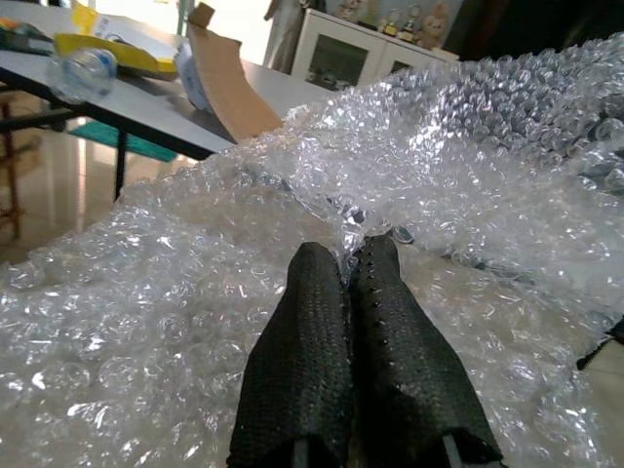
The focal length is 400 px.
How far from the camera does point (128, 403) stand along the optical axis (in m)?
0.089

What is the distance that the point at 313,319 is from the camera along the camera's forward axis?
0.063 meters

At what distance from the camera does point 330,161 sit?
0.140 m

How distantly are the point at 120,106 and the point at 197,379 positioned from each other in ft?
1.527

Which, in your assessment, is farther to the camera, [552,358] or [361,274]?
[552,358]

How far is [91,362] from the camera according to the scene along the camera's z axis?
0.093 metres

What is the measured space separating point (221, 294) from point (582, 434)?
98 mm

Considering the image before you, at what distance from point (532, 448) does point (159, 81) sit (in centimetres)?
62.8

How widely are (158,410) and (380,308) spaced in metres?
0.059

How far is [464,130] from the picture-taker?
15.9 cm

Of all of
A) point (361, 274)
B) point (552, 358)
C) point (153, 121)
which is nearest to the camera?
point (361, 274)

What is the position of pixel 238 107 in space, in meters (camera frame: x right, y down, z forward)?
(-0.097, -0.158, 0.514)

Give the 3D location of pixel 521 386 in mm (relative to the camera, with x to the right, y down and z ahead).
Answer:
(53, 40, 100)

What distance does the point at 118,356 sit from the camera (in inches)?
3.77

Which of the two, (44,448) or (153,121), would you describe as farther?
(153,121)

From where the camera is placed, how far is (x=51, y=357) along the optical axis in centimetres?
9.3

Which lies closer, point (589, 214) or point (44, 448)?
point (44, 448)

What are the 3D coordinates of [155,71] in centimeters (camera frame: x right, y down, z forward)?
(-21.4, -21.3, 53.2)

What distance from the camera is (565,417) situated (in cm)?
9.7

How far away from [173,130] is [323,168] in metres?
0.377

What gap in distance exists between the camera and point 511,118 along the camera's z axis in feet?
0.501

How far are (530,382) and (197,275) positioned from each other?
96 millimetres

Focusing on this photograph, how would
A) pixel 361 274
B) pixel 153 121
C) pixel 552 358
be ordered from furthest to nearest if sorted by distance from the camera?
1. pixel 153 121
2. pixel 552 358
3. pixel 361 274
